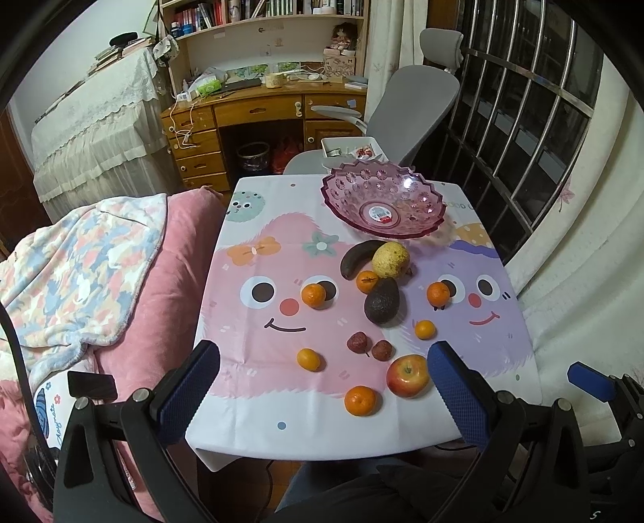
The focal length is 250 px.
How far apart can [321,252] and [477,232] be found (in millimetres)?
410

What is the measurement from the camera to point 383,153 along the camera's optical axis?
0.887 m

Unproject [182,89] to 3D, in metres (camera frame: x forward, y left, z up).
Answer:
(1.093, 0.897, 1.200)

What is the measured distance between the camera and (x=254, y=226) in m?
0.535

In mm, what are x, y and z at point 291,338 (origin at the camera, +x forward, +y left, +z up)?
(394, 48, -107)

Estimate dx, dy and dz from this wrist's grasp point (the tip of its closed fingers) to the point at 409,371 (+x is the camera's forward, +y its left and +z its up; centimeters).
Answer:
(18.5, -12.5, -10.3)

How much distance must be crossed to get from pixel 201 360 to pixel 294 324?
1.049ft

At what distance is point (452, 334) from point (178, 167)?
5.401ft

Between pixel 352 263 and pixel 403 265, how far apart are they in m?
0.092

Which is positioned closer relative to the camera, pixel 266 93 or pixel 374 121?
pixel 374 121

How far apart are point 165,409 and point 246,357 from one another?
1.083ft

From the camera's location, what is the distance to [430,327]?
377 millimetres

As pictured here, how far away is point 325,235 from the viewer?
521 mm

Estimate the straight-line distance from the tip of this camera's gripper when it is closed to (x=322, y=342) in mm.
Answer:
272

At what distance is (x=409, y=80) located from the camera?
2.291 feet

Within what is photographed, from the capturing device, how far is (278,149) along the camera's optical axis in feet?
5.036

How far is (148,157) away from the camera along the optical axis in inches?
43.26

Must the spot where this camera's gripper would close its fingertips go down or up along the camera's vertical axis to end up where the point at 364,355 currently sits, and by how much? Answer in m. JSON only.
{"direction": "down", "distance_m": 0.096}

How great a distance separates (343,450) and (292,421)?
3.47 inches

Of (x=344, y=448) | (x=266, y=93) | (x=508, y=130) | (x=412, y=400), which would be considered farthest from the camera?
(x=266, y=93)

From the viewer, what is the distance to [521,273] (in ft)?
1.347

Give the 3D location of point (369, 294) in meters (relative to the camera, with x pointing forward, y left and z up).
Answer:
(0.395, -0.078, -0.034)

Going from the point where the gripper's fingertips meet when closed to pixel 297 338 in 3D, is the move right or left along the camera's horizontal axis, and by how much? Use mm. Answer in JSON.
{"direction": "left", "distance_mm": 38}

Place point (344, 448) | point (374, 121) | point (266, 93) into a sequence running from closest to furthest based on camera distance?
point (344, 448)
point (374, 121)
point (266, 93)

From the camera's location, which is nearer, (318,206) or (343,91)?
(318,206)

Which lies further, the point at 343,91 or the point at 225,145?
the point at 225,145

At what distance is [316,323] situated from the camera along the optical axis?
0.409 m
